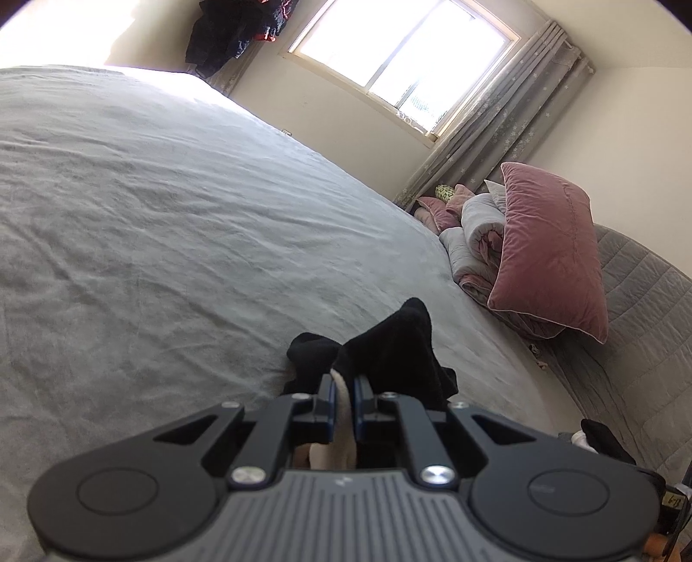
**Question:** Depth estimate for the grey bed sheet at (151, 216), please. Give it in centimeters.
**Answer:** Somewhere near 32.0 cm.

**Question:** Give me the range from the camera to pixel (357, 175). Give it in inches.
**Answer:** Somewhere near 93.6 in.

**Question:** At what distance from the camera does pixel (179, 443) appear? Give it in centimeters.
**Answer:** Roughly 7.2 cm.

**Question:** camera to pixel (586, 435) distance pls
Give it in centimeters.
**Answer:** Looks like 48.4 cm.

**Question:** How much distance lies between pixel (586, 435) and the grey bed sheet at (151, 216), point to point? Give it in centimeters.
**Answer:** My estimate is 82.9 cm.

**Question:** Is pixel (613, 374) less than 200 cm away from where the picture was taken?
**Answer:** yep

